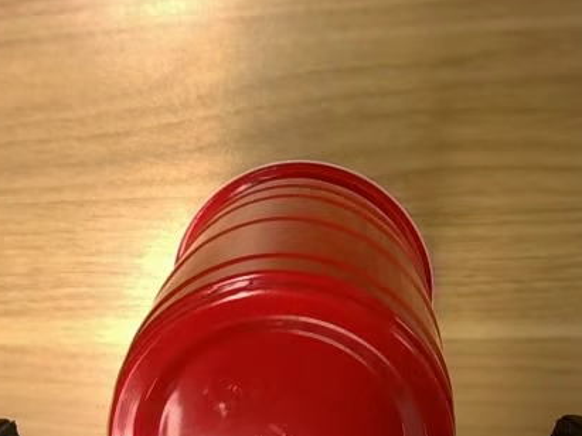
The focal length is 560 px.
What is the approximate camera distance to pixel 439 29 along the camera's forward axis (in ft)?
0.620

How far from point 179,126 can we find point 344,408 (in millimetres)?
134

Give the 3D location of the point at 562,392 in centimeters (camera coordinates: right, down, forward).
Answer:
(10.2, 6.6, 20.4)

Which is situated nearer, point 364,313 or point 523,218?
point 364,313

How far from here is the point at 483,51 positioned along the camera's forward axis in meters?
0.189

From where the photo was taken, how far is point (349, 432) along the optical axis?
0.301ft

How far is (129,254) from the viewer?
20.5 cm

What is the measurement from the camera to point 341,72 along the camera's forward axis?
7.59 inches

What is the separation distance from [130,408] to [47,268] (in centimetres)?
13.3

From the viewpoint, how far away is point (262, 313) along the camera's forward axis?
89 mm

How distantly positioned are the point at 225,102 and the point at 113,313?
0.090m

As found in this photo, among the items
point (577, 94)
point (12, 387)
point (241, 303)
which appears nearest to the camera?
point (241, 303)

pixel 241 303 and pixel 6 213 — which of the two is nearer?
pixel 241 303

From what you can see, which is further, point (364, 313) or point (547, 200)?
point (547, 200)

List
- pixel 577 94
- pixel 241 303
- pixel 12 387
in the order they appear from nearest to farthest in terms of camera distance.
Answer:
pixel 241 303 → pixel 577 94 → pixel 12 387

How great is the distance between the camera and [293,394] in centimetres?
9.1

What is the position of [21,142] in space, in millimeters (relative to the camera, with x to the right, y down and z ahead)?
(-98, -27, 202)

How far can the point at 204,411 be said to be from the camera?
9.2 cm

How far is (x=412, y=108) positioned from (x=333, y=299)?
12.1 centimetres

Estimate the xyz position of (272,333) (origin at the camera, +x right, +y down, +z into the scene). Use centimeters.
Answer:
(-0.3, 1.9, 9.0)

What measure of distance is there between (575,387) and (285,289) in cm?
16.5

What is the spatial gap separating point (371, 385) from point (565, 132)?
0.462ft

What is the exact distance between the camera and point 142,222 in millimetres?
203
